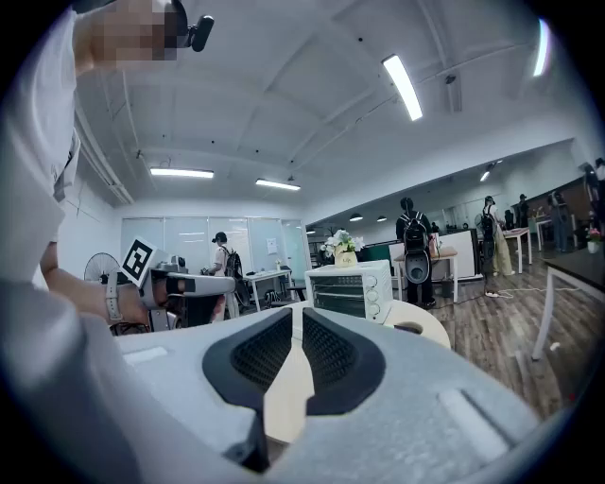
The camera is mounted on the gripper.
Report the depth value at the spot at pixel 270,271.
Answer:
approx. 371 cm
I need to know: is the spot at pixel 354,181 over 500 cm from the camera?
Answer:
nope
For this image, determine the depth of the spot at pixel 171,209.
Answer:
approx. 292 cm
